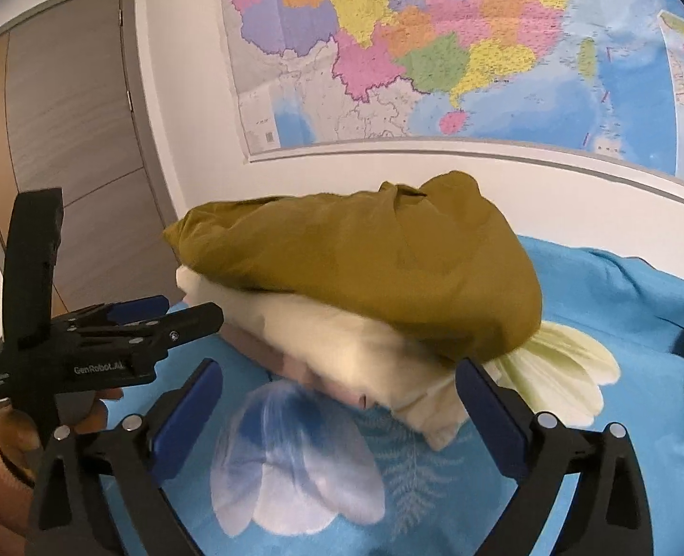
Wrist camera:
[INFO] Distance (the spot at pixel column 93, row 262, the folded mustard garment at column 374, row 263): 1.263 m
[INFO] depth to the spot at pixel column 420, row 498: 0.139 m
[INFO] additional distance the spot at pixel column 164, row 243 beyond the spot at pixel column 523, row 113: 0.904 m
